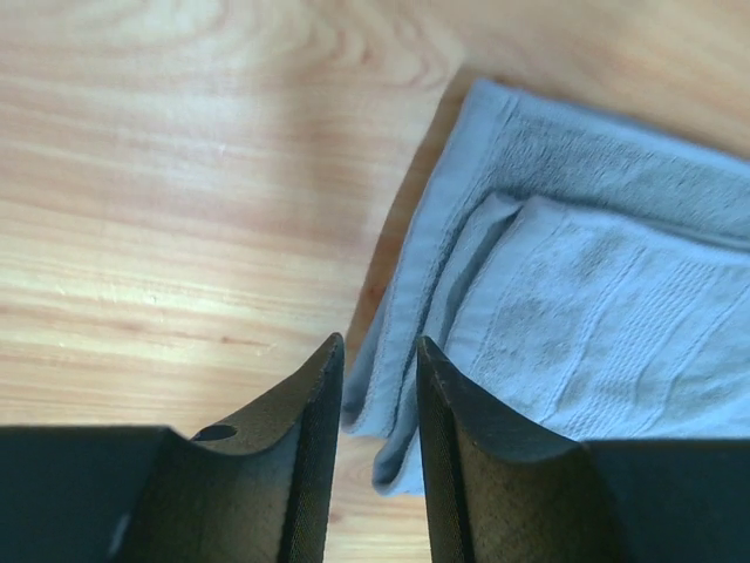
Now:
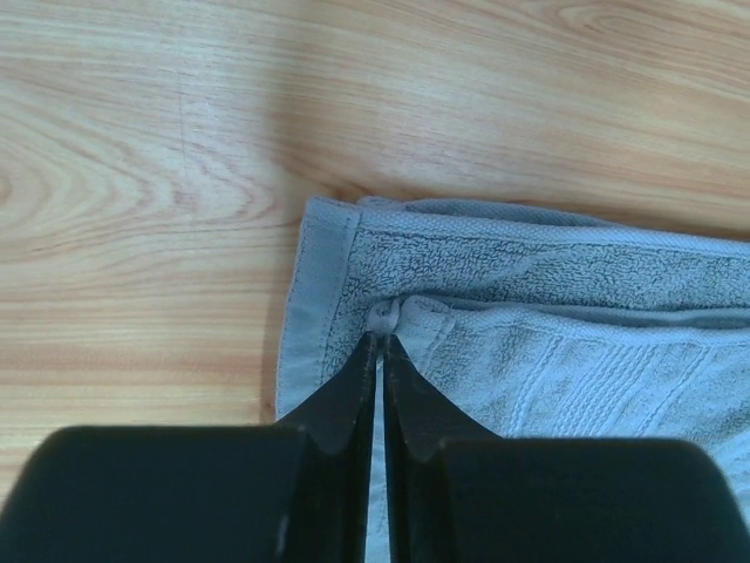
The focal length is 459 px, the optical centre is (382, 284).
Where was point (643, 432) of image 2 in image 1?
[685, 359]
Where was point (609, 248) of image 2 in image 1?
[700, 168]
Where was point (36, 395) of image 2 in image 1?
[168, 244]
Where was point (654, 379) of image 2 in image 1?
[706, 301]
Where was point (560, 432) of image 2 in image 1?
[617, 350]
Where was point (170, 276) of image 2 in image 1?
[333, 133]
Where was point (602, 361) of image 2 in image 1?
[671, 276]
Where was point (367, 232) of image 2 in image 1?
[519, 117]
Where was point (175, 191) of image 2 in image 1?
[365, 50]
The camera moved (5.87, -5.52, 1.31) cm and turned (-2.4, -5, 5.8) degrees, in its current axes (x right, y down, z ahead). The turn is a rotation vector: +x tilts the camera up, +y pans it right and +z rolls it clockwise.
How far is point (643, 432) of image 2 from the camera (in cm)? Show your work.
Same point in image 1: (685, 359)
Lens distortion: small
Without the rotation = (685, 359) rotated by (2.4, 5, -5.8) degrees = (750, 309)
Parallax in y = 309 − 432 = -123 px
Pixels from centre = 309 − 284 = 25 px
Depth = (focal length × move down − pixels from centre × move ahead) ÷ parallax = (459 × (-5.52) − 25 × 1.31) ÷ (-123) = (-2533.68 − 32.75) ÷ (-123) = -2566.43 ÷ (-123) = 20.9 cm
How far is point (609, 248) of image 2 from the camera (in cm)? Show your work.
Same point in image 1: (700, 168)
Lens distortion: small
Without the rotation = (700, 168) rotated by (2.4, 5, -5.8) degrees = (752, 102)
Parallax in y = 102 − 248 = -146 px
Pixels from centre = 102 − 284 = -182 px
Depth = (focal length × move down − pixels from centre × move ahead) ÷ parallax = (459 × (-5.52) − (-182) × 1.31) ÷ (-146) = (-2533.68 − (-238.42)) ÷ (-146) = -2295.26 ÷ (-146) = 15.7 cm
